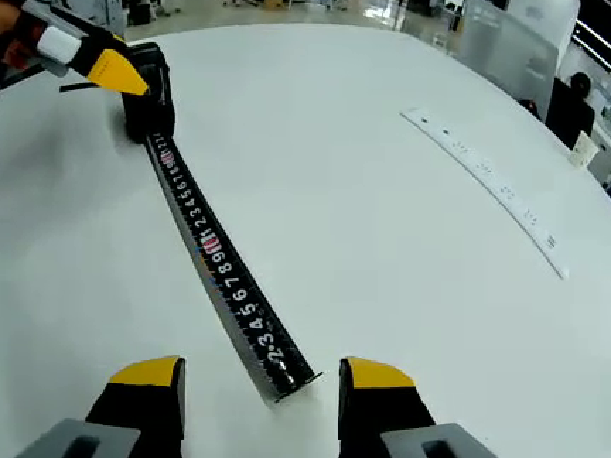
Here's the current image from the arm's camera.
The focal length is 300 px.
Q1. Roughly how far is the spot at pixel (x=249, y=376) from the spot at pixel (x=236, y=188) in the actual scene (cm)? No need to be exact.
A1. About 14 cm

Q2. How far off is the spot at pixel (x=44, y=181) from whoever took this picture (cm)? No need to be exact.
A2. About 19 cm

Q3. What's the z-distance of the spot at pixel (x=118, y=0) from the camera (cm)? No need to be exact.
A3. About 61 cm

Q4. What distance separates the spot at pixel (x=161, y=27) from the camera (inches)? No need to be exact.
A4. About 108 in

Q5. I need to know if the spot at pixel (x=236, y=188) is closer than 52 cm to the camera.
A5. Yes

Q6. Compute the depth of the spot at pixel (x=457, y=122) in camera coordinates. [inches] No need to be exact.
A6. About 16 in

